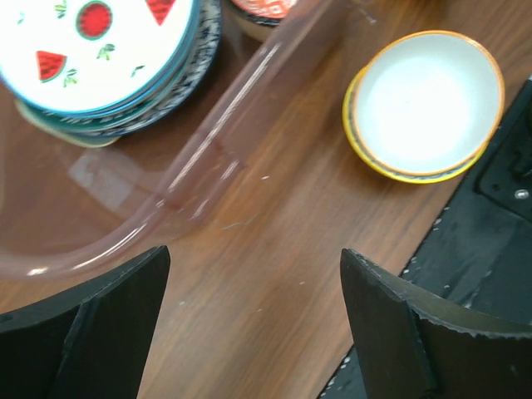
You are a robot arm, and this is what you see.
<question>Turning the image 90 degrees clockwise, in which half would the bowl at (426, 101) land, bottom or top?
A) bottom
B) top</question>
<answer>A</answer>
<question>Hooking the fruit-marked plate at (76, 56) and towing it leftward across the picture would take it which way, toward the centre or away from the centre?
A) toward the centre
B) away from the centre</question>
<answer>B</answer>
